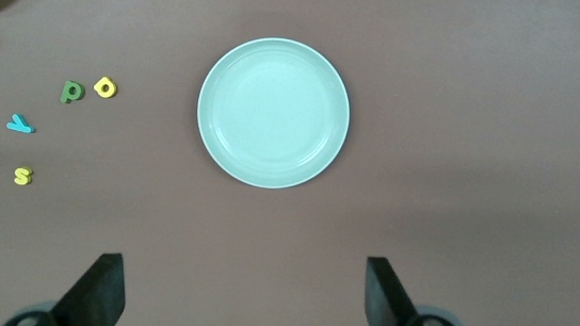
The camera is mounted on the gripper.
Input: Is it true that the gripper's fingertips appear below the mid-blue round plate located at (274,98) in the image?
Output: Yes.
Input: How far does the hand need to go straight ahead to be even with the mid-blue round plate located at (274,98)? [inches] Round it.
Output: 16 in.
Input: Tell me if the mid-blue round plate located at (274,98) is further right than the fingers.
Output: Yes.
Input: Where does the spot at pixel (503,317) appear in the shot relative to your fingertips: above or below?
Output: Below.
